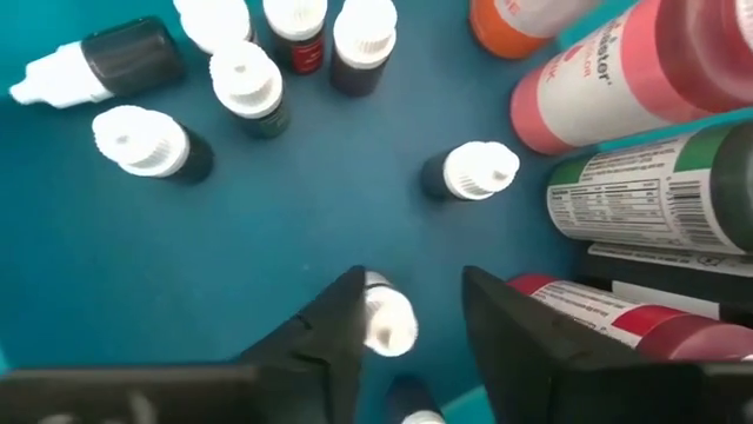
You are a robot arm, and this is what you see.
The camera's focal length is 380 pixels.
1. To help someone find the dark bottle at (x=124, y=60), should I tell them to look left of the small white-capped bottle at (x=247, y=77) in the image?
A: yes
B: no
A
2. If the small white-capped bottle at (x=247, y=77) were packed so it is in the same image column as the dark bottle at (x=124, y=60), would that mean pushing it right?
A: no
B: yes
A
